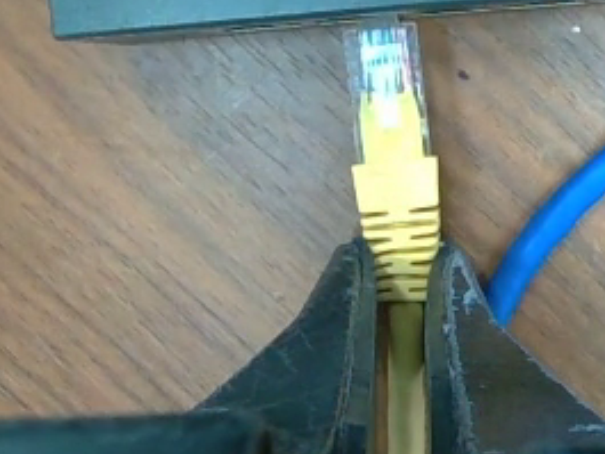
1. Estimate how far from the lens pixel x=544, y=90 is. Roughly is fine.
approx. 0.14 m
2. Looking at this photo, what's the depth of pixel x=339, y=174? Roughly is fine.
approx. 0.15 m
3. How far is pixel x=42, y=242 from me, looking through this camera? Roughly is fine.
approx. 0.17 m
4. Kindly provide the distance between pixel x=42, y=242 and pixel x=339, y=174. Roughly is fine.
approx. 0.06 m
